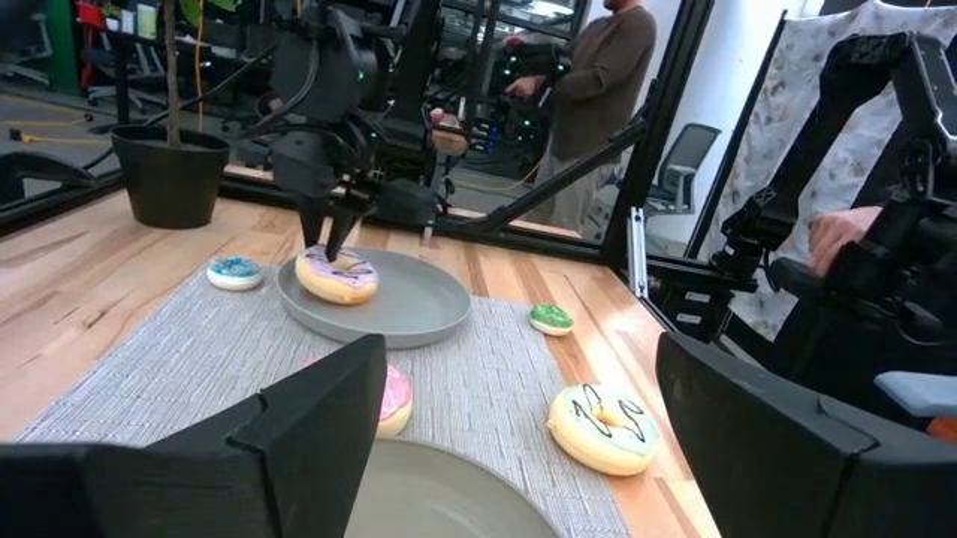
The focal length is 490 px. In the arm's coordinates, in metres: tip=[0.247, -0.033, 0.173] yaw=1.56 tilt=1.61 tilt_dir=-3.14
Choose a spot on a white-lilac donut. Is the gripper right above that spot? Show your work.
White-lilac donut: at (340, 281)
Going straight down, the gripper lands: below the image
Error right in the image ≈ -0.124 m
Error up in the image ≈ 0.339 m
Image right, in the arm's axes = (cos(yaw), sin(yaw)) = (cos(1.56), sin(1.56)) = (0.011, 1.000)
Image up, in the arm's axes = (-sin(yaw), cos(yaw)) = (-1.000, 0.011)
Move = error right × image right + error up × image up = -0.124 × (0.011, 1.000) + 0.339 × (-1.000, 0.011) = (-0.340, -0.120) m
New position = tip + move = (0.247, -0.033) + (-0.340, -0.120) = (-0.093, -0.153) m
Length of the move = √((-0.340)² + (-0.120)²) = 0.361 m
Lined up (within 0.02 m)? 0.361 ≥ 0.02, so no
